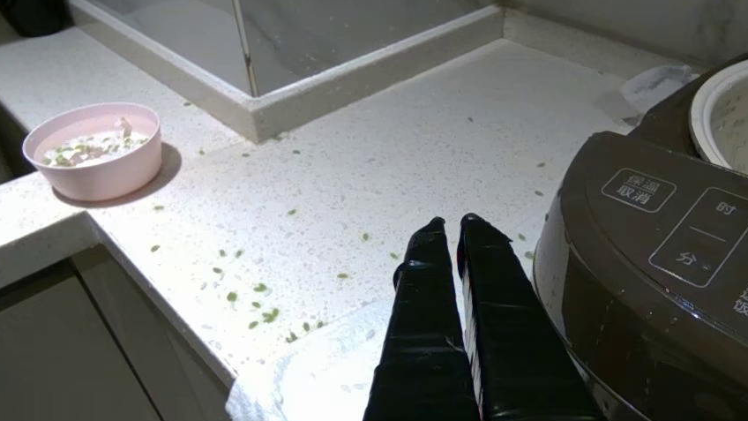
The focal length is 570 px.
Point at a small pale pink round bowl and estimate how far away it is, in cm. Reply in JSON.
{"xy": [102, 181], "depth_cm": 50.8}
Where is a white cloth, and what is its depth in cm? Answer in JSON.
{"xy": [298, 397], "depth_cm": 36.5}
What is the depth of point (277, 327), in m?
0.416
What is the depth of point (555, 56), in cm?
76.2
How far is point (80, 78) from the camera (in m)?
0.720
